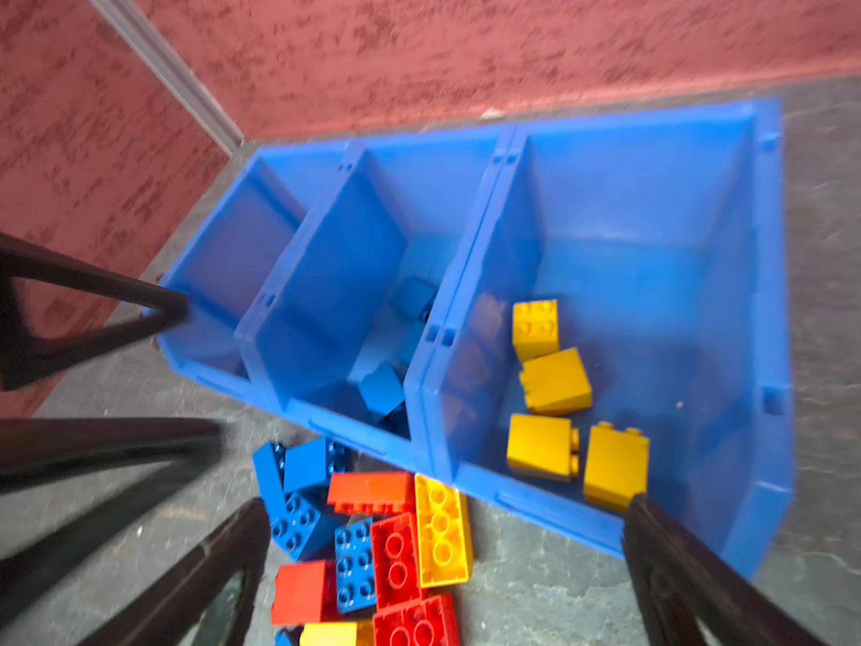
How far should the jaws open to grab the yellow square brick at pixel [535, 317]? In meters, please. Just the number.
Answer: 0.031
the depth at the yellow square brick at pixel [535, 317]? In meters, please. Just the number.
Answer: 0.269
